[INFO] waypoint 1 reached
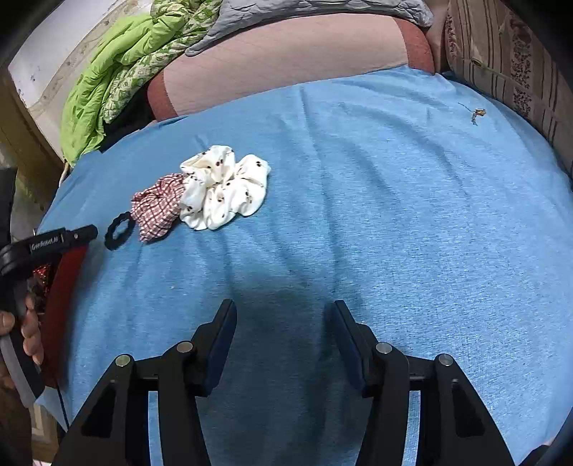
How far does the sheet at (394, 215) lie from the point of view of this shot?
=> 15.0 centimetres
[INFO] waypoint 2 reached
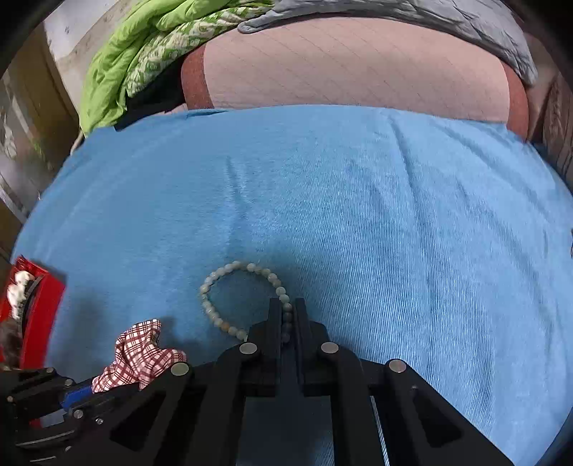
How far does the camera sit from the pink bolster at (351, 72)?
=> 26.8 centimetres
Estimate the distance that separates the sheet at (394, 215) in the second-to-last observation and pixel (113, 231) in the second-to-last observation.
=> 32.9 centimetres
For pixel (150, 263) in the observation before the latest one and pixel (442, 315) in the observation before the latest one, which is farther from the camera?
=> pixel (150, 263) in the observation before the latest one
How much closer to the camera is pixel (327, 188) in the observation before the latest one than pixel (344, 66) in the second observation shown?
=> 8.1 centimetres
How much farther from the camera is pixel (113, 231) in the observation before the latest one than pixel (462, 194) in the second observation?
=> 8.9 centimetres
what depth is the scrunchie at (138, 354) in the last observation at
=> 9.3 centimetres
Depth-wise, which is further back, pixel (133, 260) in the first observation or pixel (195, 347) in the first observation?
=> pixel (133, 260) in the first observation
